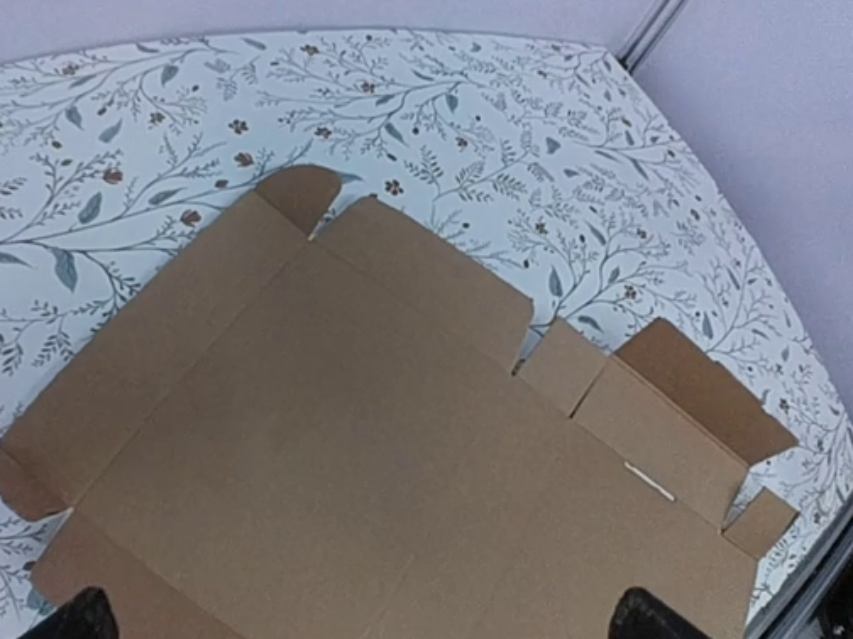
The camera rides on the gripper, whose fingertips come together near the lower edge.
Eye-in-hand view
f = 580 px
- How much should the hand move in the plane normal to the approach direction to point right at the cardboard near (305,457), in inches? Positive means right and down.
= [-1.4, 5.1]
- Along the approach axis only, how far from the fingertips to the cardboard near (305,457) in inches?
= 8.8
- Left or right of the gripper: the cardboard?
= left
